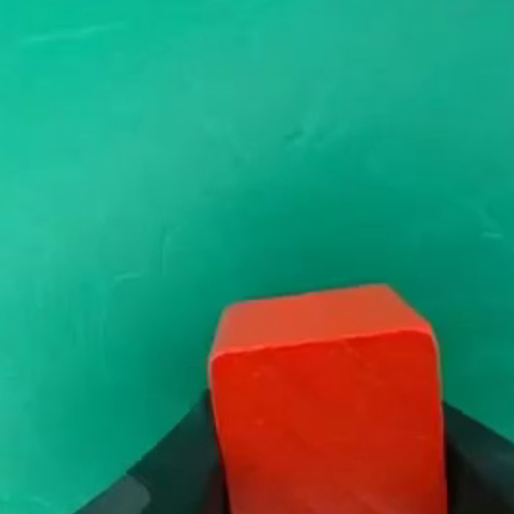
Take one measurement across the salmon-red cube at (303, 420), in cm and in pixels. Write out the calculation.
Real size: about 3.0 cm
Endpoints: (216, 430), (442, 405)
Apparent size = sqrt((442 - 216)^2 + (430 - 405)^2) = 227 px
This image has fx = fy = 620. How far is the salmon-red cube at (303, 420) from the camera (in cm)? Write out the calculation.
Depth = focal length * real size / apparent size = 620 * 3.0 / 227 = 8.2 cm
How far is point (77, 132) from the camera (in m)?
0.119
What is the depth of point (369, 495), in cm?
8.3
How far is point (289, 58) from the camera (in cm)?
11.4
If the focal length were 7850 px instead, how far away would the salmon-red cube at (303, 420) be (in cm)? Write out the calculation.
Depth = focal length * real size / apparent size = 7850 * 3.0 / 227 = 103.7 cm
